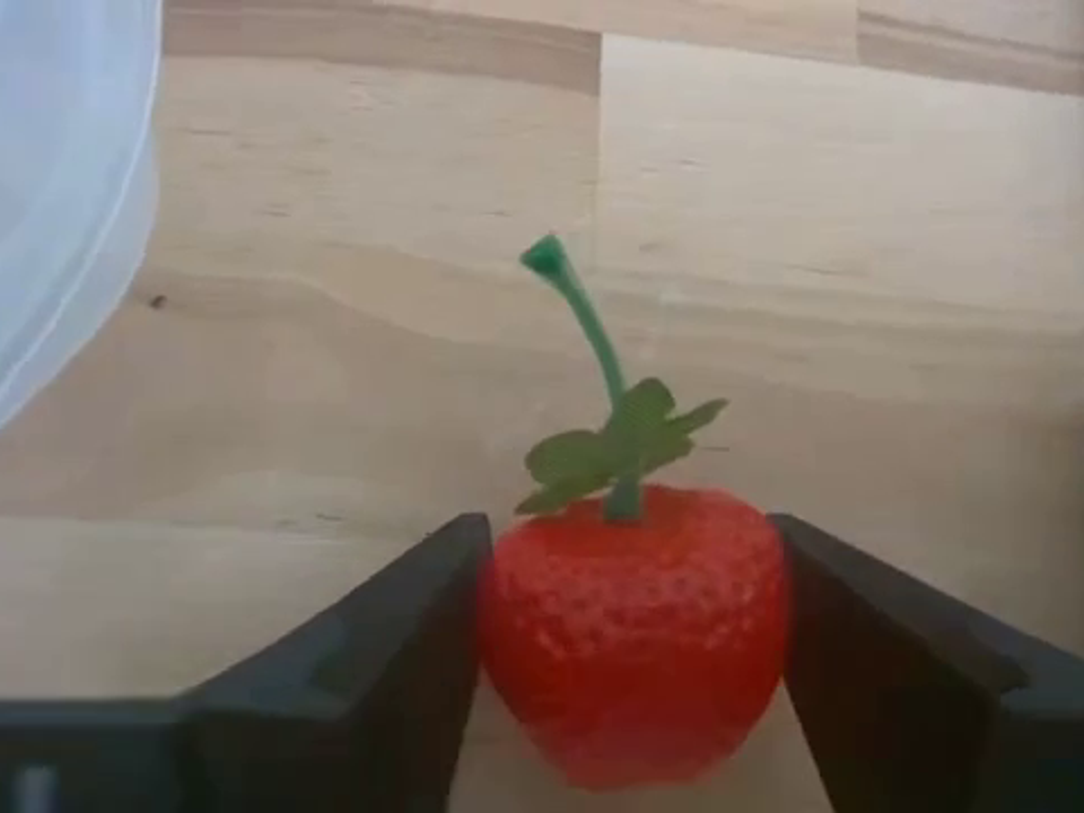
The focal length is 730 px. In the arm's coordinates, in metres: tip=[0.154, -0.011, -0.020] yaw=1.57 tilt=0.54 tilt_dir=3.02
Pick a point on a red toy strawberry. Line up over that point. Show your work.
Red toy strawberry: pixel (631, 628)
Where the gripper would land: (631, 532)
Gap right in the picture ~ -0.005 m
Gap up in the picture ~ -0.010 m
Picture right, in the arm's axes = (cos(yaw), sin(yaw)) = (cos(1.57), sin(1.57)) = (0.001, 1.000)
Picture up, in the arm's axes = (-sin(yaw), cos(yaw)) = (-1.000, 0.001)
Move = gap right * picture right + gap up * picture up = -0.005 * (0.001, 1.000) + (-0.010) * (-1.000, 0.001) = (0.010, -0.005) m
Goal = tip + move = (0.154, -0.011) + (0.010, -0.005) = (0.164, -0.016) m
Length of the move = sqrt(0.010**2 + (-0.005)**2) = 0.011 m
Lined up before the move (within 0.02 m)? 0.011 < 0.02, so yes
